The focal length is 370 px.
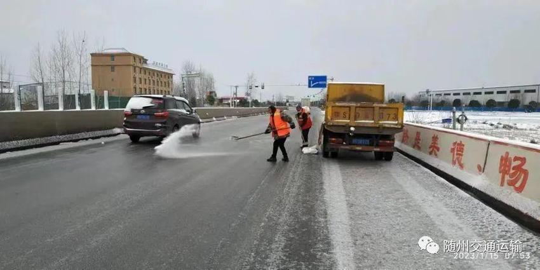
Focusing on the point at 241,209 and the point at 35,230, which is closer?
the point at 35,230

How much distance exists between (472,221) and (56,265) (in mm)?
4902

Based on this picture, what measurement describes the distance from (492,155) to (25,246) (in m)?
6.88

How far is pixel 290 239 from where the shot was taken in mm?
4184

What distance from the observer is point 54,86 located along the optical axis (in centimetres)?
1791

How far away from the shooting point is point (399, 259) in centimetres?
367

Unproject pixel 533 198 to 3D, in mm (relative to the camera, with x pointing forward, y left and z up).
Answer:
(5004, -3557, -856)

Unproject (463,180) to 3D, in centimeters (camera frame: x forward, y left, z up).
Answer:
(711, -371, -86)

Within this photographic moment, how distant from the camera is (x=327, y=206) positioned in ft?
18.0

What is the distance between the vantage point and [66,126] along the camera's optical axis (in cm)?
1455

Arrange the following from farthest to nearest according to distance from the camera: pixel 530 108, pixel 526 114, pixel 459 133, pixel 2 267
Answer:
pixel 530 108 > pixel 526 114 > pixel 459 133 > pixel 2 267

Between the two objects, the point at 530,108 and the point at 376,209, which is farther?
the point at 530,108

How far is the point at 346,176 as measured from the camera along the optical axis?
7898 millimetres

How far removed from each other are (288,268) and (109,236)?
6.89ft

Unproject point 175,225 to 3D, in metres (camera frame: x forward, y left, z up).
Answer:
(4.57, 1.17, -1.11)

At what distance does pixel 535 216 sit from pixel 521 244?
2.86ft

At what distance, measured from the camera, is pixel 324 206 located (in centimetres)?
553

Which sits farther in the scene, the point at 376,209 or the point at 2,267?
the point at 376,209

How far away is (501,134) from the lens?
21.3 meters

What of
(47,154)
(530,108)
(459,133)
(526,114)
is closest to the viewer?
(459,133)

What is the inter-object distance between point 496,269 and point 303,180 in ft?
13.7

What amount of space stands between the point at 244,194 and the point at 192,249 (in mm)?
2336

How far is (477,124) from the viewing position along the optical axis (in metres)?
30.9
